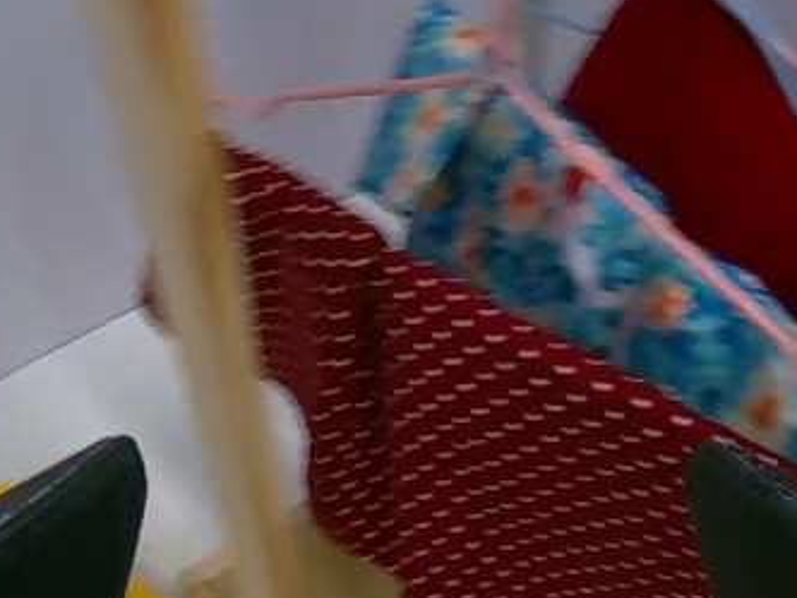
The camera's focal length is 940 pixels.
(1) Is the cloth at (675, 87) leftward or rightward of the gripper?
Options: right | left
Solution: right
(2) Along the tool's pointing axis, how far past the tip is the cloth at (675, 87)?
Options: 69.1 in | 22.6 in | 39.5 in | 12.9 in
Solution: 12.9 in
